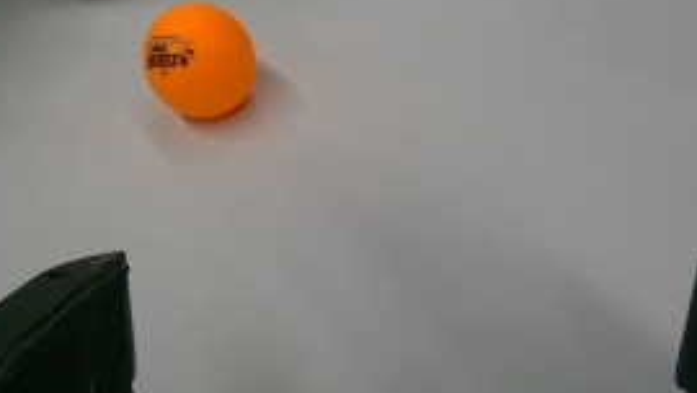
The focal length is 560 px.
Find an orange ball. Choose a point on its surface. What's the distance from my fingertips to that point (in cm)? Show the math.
Where the fingertips would meet: pixel (392, 260), depth ≈ 11.2 cm
Orange ball: pixel (197, 45), depth ≈ 18.7 cm
Forward = object depth - fingertip depth = 18.7 - 11.2 = 7.5 cm
Right of the fingertips ≈ -5.9 cm
Down from the fingertips ≈ -6.7 cm
Distance = √(forward² + right² + down²) = √(7.5² + (-5.9)² + (-6.7)²) = 11.7 cm
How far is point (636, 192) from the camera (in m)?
0.175
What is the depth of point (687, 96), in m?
0.199
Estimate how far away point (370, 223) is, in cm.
17.8
